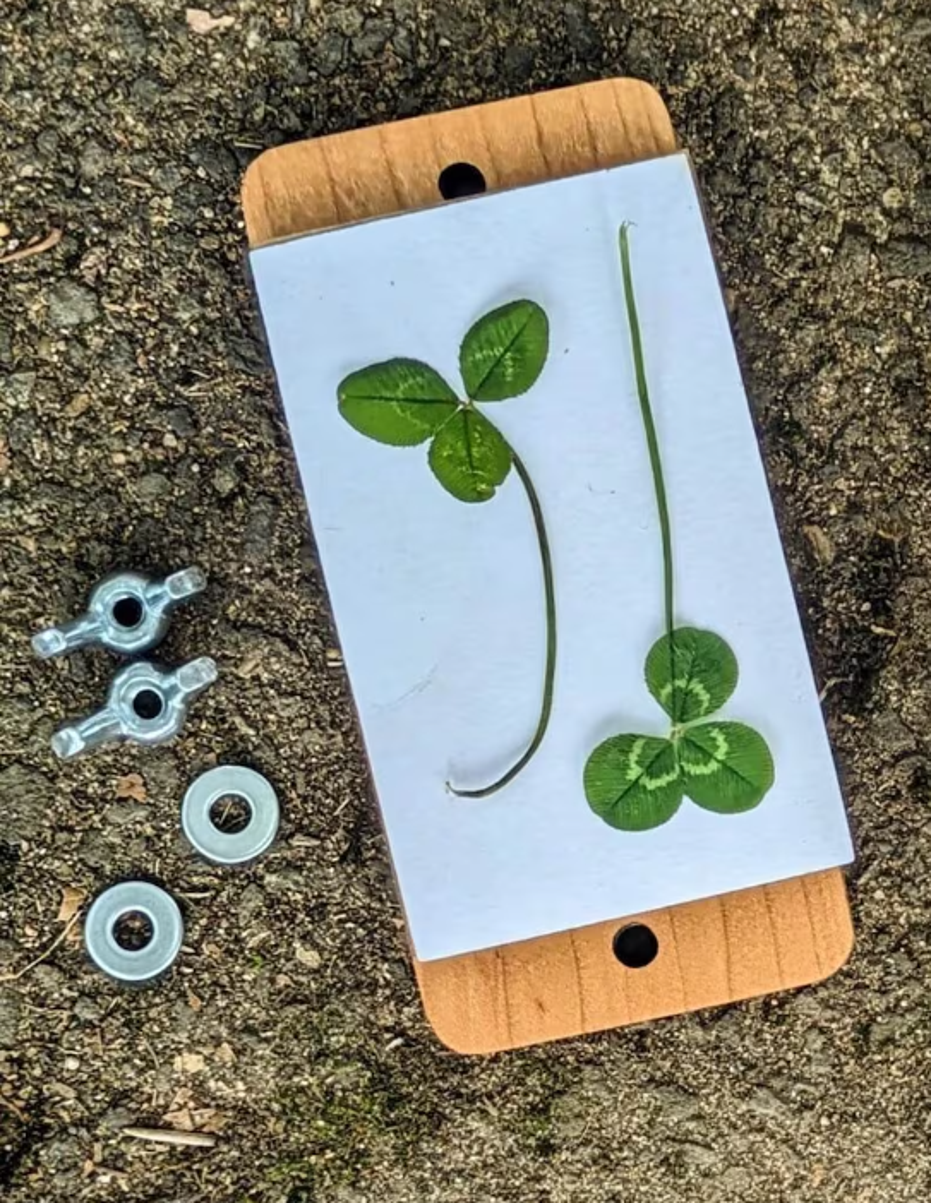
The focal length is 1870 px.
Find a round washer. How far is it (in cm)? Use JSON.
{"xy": [134, 957], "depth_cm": 31.6}
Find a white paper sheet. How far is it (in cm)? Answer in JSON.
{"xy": [602, 533], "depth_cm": 29.0}
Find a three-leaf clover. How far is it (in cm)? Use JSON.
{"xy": [676, 688], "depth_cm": 28.8}
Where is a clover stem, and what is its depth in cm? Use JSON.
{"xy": [648, 418], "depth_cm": 28.9}
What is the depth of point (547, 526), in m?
0.289
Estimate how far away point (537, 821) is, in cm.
29.0
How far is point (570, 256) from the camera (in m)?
0.290
